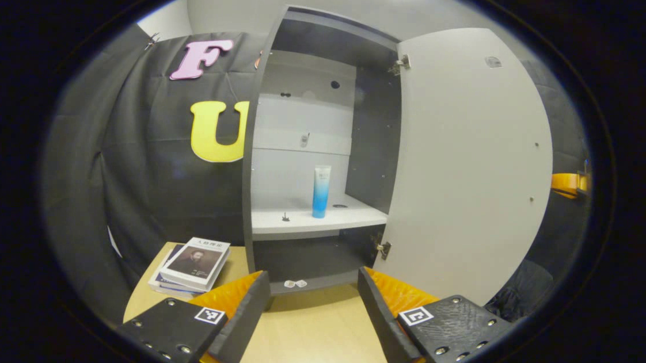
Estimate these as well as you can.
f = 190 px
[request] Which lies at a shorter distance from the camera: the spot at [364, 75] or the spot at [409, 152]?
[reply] spot at [409, 152]
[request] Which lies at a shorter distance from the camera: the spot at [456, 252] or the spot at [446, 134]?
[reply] spot at [456, 252]
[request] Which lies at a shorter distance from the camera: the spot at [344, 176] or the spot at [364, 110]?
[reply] spot at [364, 110]
